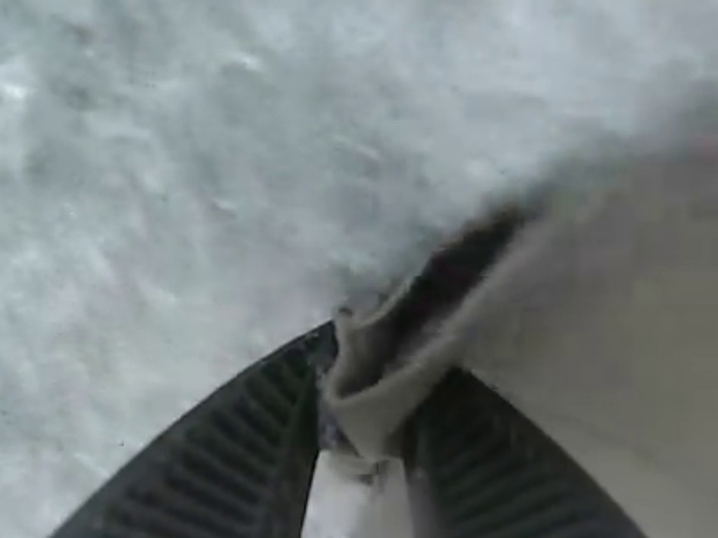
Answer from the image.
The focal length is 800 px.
Does point 402,96 or point 211,331 sit farther from the camera?
=> point 211,331
Please report the distance between the lens and point 497,98. [cm] Digits only.
=> 9.6
How far is point 243,154 from where the picture was taken, in cm? Digits only.
=> 10.7
